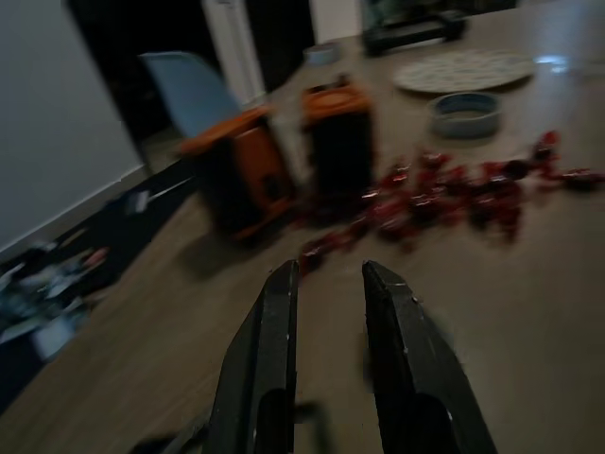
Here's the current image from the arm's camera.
How far off is point (263, 270) from whoever took this picture? Give it in meters. Leave out the unit.
0.300
Could you check which is nearer to the camera, point (166, 392) or point (276, 356)?
point (276, 356)
Tell me the distance between the camera and point (136, 363). Give it in meters. Leave out the unit.
0.253
Relative to the camera, is point (213, 424) nearer than point (65, 434)?
Yes.
Camera-to-point (504, 65) range? Give it in meters. Leave out the unit.
0.541
